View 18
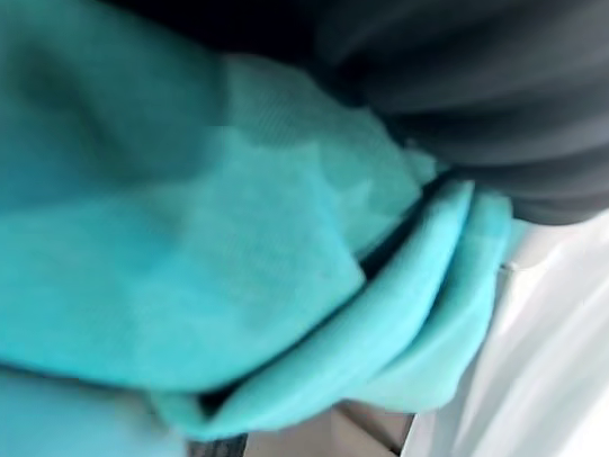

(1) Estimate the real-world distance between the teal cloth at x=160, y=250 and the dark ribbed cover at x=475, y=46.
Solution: 63 millimetres
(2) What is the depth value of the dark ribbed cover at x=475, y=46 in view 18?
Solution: 54 millimetres
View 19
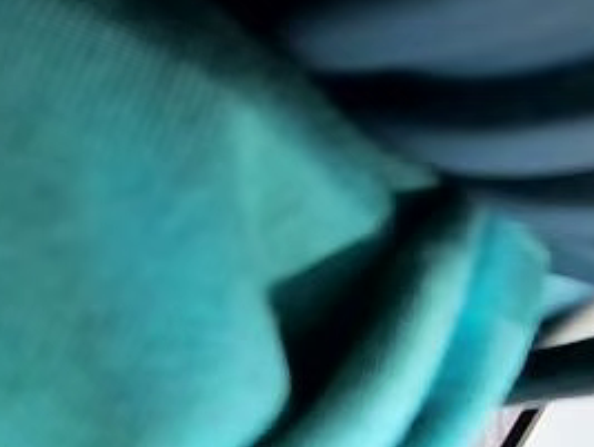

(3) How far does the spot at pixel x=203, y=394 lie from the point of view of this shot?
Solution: 69 millimetres
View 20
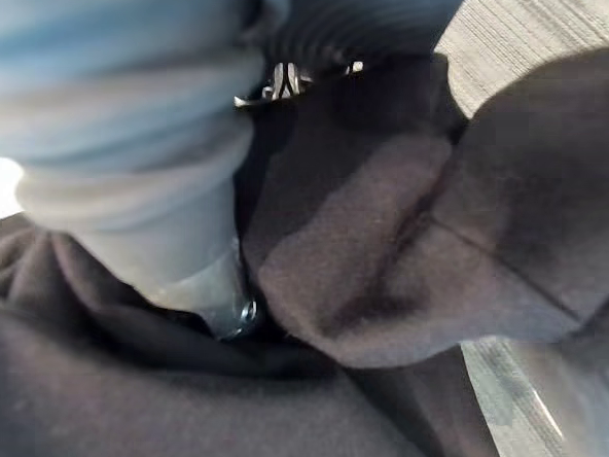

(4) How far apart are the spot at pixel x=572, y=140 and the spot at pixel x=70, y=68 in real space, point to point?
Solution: 108 millimetres
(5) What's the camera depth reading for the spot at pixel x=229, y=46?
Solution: 52 millimetres
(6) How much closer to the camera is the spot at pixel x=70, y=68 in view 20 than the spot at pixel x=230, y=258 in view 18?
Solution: 25 millimetres
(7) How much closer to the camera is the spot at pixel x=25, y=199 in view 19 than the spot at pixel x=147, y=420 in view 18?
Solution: 20 millimetres
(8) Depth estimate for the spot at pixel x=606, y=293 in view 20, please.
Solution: 73 millimetres
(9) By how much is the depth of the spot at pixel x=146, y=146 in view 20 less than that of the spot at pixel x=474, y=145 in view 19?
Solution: 27 millimetres
